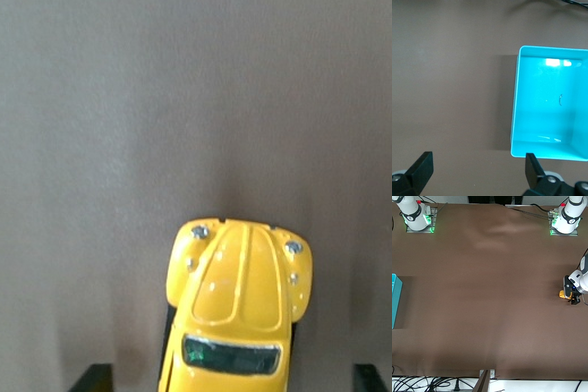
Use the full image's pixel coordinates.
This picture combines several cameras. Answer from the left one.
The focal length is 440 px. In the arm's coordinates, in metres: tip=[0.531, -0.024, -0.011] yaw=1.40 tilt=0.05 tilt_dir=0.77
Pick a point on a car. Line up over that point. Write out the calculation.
Car: at (233, 363)
Spot straight below the gripper: (234, 374)
Error right in the image ~ 0.002 m
Error up in the image ~ 0.021 m
Image right, in the arm's axes = (cos(yaw), sin(yaw)) = (cos(1.40), sin(1.40)) = (0.170, 0.985)
Image up, in the arm's axes = (-sin(yaw), cos(yaw)) = (-0.985, 0.170)
Move = error right * image right + error up * image up = 0.002 * (0.170, 0.985) + 0.021 * (-0.985, 0.170) = (-0.020, 0.006) m
Target = tip + move = (0.531, -0.024) + (-0.020, 0.006) = (0.511, -0.018) m
Length of the move = sqrt((-0.020)**2 + 0.006**2) = 0.021 m
Lined up before moving (within 0.02 m)? 0.021 >= 0.02, so no
